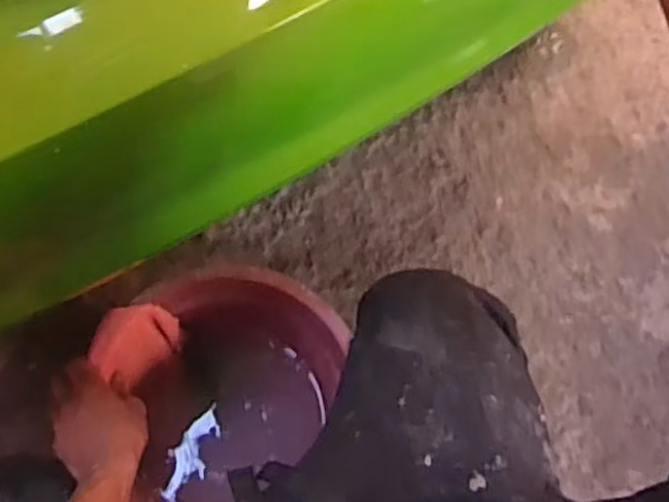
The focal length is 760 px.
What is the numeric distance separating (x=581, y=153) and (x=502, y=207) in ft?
0.489

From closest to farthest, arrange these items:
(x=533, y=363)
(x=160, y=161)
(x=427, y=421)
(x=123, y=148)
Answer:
1. (x=123, y=148)
2. (x=160, y=161)
3. (x=427, y=421)
4. (x=533, y=363)

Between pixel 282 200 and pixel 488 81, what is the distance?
0.375m

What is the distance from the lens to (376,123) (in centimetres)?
65.5

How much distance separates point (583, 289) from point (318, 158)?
0.566 meters

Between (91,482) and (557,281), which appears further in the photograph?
(557,281)

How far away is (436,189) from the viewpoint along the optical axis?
3.574 ft

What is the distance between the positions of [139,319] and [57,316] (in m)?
0.243

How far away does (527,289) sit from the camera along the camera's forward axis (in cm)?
105.5

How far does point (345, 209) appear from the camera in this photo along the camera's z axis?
1067 millimetres

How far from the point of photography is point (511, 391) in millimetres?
708

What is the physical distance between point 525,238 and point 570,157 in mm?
150

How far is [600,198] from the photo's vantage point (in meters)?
1.113

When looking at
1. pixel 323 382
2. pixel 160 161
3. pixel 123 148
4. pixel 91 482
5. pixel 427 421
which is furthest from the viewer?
pixel 323 382

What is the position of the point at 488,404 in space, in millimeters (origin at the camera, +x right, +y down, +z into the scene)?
(131, 132, 687)

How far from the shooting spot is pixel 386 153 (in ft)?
3.626

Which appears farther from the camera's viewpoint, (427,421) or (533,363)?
(533,363)

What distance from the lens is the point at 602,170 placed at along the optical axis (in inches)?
44.41

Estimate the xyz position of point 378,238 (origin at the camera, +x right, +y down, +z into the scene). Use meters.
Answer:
(0.059, -0.017, 1.056)

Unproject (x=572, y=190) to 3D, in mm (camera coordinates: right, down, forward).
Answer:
(332, -87, 1120)

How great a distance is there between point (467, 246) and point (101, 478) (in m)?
0.614

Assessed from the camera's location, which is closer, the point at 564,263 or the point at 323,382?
the point at 323,382

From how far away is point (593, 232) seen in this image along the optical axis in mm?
1096
